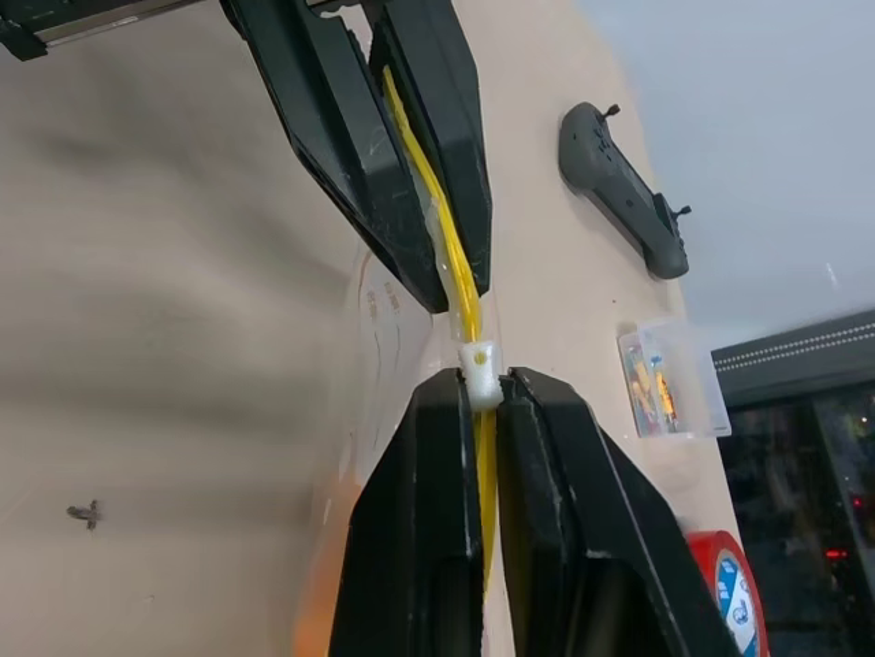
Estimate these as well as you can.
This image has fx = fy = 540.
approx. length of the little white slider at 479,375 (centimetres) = 1
